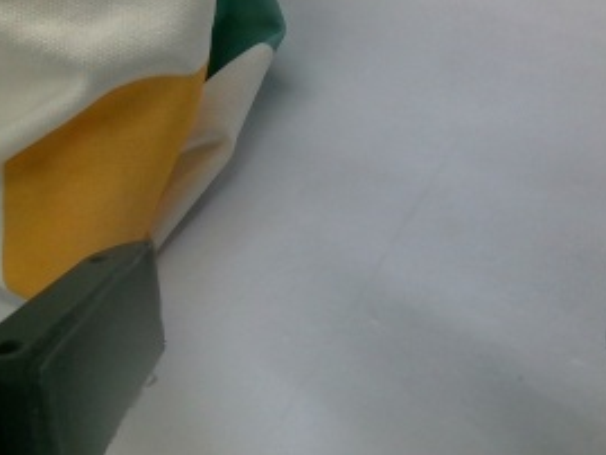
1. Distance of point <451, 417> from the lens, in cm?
About 13.3 cm.
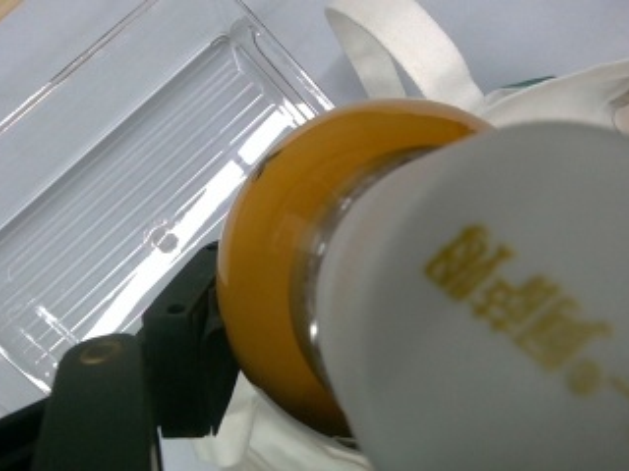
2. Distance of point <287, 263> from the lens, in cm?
About 8.5 cm.
